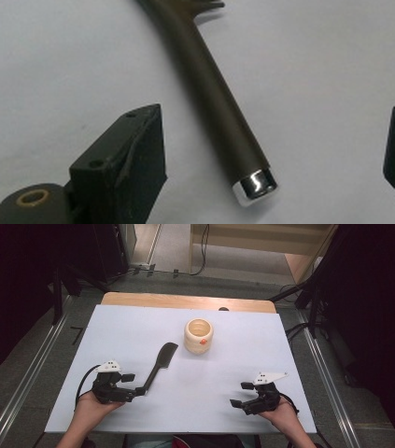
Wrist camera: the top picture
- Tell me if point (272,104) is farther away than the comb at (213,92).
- yes
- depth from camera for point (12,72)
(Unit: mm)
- About 156 mm from the camera.
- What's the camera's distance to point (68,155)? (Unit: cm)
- Depth: 14.2 cm.
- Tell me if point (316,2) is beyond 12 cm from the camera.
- yes
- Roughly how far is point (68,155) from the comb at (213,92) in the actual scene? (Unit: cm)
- approx 6.8 cm
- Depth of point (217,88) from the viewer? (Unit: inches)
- 6.1 in.
